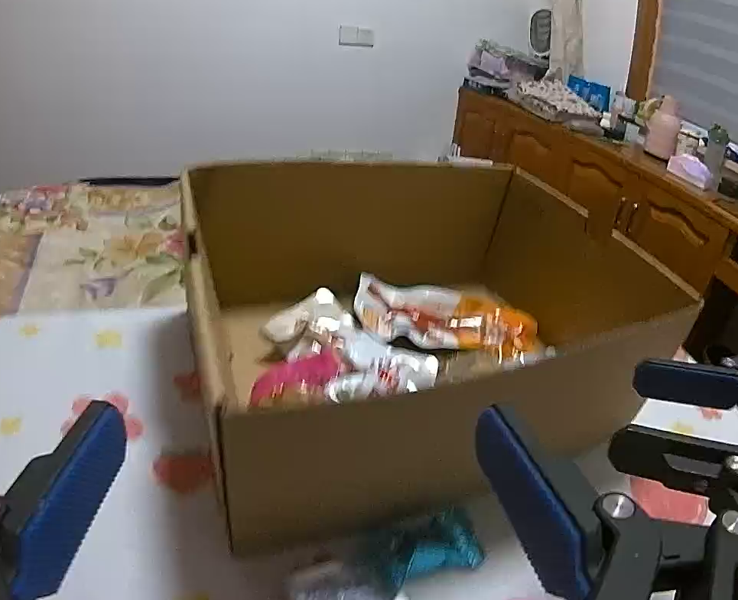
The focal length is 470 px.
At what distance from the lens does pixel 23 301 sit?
2.180ft

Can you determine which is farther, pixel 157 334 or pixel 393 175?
pixel 393 175

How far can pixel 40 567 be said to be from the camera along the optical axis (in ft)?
0.188

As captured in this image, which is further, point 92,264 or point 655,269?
point 92,264

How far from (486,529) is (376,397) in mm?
151

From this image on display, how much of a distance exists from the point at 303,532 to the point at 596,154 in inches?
66.28

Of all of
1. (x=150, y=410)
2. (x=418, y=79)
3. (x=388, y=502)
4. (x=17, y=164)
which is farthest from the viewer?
(x=418, y=79)

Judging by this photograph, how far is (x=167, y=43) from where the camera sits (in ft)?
5.217

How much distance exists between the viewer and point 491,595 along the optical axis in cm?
21.2

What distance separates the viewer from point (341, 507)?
0.671 feet

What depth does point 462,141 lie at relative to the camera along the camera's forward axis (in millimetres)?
2288

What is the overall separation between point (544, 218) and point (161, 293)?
71.1 centimetres

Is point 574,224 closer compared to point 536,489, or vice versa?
point 536,489

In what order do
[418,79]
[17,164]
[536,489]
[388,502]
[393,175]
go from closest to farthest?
[536,489] < [388,502] < [393,175] < [17,164] < [418,79]

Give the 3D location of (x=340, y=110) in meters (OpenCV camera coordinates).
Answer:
(-0.116, -0.883, 2.075)

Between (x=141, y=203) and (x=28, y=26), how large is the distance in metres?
1.137

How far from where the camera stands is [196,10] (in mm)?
1559

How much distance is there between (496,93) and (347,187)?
77.90 inches

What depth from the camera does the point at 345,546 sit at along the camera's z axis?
0.747 feet

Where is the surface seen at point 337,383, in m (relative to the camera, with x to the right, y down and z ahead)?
(-0.019, 0.052, 0.290)

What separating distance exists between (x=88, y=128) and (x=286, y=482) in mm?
2036

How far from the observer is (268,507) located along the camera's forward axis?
0.184 meters

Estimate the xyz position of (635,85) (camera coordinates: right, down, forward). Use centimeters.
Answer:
(119.7, -89.6, 165.6)
